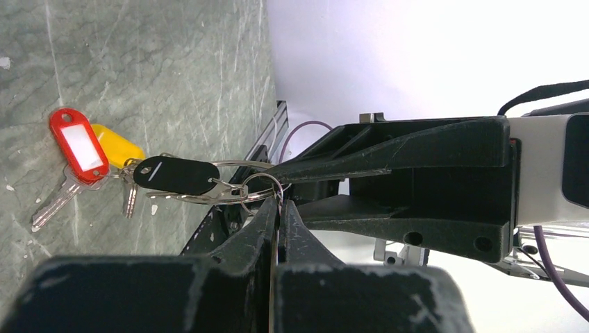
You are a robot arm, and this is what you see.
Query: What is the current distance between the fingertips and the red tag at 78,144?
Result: 145 millimetres
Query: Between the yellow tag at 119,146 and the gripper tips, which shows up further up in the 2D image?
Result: the yellow tag at 119,146
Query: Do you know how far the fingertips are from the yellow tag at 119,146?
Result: 147 millimetres
